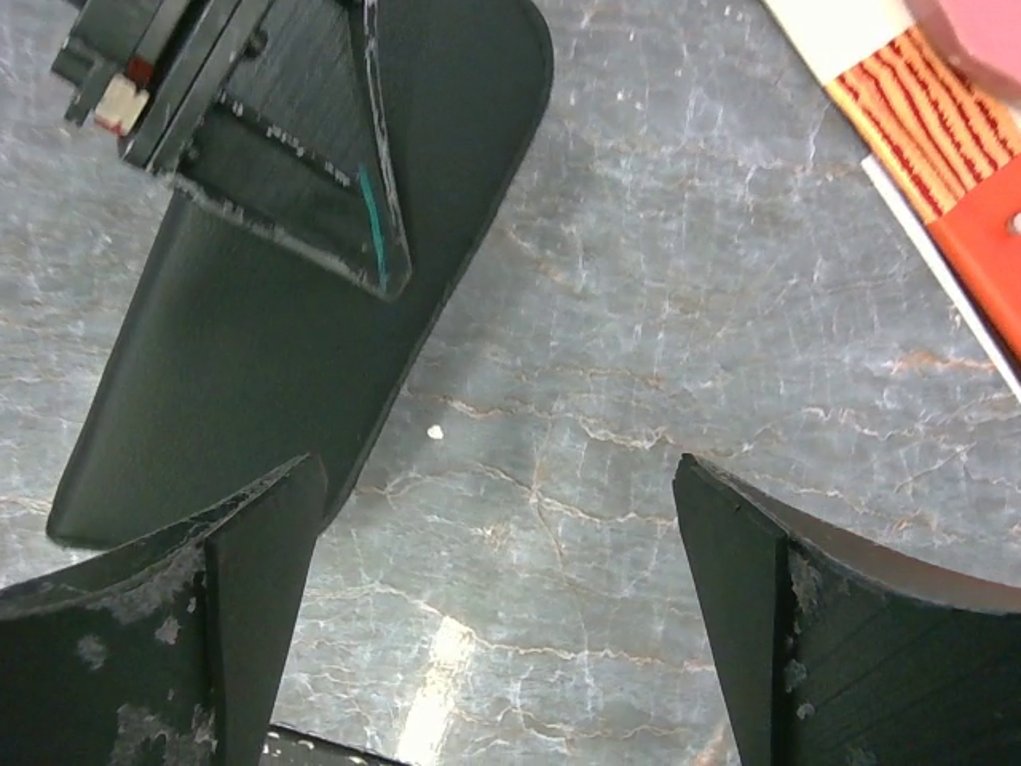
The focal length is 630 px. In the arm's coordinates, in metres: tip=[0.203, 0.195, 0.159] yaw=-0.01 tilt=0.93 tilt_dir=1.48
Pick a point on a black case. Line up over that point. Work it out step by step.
Black case: at (252, 359)
Spot straight below the gripper: (469, 448)
Offset right in the image ≈ -0.075 m
Offset up in the image ≈ 0.033 m
Image right, in the arm's axes = (cos(yaw), sin(yaw)) = (cos(-0.01), sin(-0.01)) = (1.000, -0.010)
Image up, in the arm's axes = (-sin(yaw), cos(yaw)) = (0.010, 1.000)
Move = offset right × image right + offset up × image up = -0.075 × (1.000, -0.010) + 0.033 × (0.010, 1.000) = (-0.075, 0.034) m
Target = tip + move = (0.203, 0.195) + (-0.075, 0.034) = (0.128, 0.229) m
Length of the move = √((-0.075)² + 0.034²) = 0.082 m
Lined up to begin with (within 0.02 m)? 0.082 ≥ 0.02, so no
